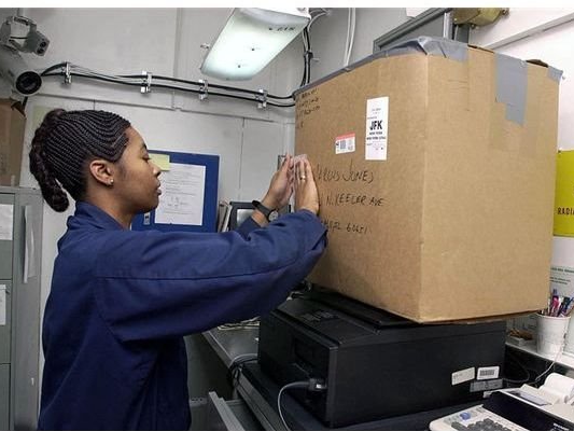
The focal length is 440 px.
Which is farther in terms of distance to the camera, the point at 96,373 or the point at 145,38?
the point at 145,38

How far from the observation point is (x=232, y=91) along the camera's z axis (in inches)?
108

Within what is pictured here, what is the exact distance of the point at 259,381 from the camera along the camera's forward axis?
1.14 meters

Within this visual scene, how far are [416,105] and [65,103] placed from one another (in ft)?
7.37

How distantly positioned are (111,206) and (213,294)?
40 centimetres

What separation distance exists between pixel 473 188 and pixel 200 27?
7.60 ft

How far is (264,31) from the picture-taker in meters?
1.74

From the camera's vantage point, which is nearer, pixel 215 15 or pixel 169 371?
pixel 169 371

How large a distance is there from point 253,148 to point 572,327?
6.90 ft

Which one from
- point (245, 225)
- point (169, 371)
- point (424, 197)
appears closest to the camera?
point (424, 197)

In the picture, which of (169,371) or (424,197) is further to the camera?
(169,371)

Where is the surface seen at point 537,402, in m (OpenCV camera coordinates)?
(0.52, 0.39, 0.89)

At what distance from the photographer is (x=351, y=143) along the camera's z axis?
975mm

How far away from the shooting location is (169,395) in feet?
3.41

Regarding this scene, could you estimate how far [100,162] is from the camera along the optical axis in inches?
40.0

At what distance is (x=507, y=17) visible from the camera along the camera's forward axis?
1.34m

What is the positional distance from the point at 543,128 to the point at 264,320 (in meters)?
0.83

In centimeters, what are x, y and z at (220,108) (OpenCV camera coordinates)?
(-42, -67, 274)

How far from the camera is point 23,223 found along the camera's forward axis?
6.49 feet

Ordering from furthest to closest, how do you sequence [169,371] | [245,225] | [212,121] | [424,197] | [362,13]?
[212,121] > [362,13] > [245,225] > [169,371] > [424,197]

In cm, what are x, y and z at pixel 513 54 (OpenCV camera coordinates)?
(72, -51, 136)

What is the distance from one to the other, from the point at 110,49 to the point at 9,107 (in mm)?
661

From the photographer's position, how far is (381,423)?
2.90 ft
